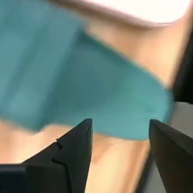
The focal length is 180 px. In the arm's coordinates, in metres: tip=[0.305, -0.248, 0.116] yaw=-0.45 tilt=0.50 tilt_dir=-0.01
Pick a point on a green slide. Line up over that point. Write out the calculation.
Green slide: pixel (91, 98)
Spot straight below the gripper: (76, 102)
Error right in the image: about 0.017 m
Error up in the image: about 0.002 m
Image right, in the arm's axes = (cos(yaw), sin(yaw)) = (cos(-0.45), sin(-0.45)) = (0.900, -0.435)
Image up, in the arm's axes = (-sin(yaw), cos(yaw)) = (0.435, 0.900)
Move = error right * image right + error up * image up = 0.017 * (0.900, -0.435) + 0.002 * (0.435, 0.900) = (0.016, -0.006) m
New position = tip + move = (0.305, -0.248) + (0.016, -0.006) = (0.321, -0.254) m
Distance to move = sqrt(0.016^2 + (-0.006)^2) = 0.017 m
Already lined up (within 0.02 m)? 0.017 < 0.02, so yes
